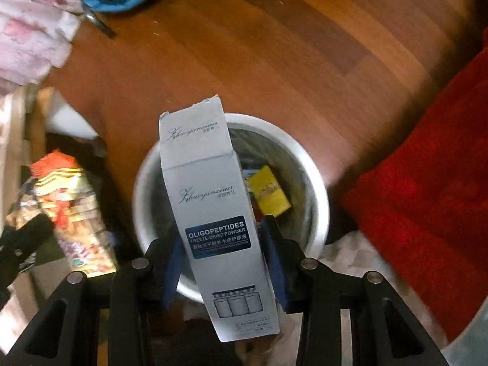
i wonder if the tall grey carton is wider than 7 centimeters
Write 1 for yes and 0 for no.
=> 0
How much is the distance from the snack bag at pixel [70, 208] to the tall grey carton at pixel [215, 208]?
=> It comes to 8.6 centimeters.
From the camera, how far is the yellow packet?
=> Close to 40.9 centimeters.
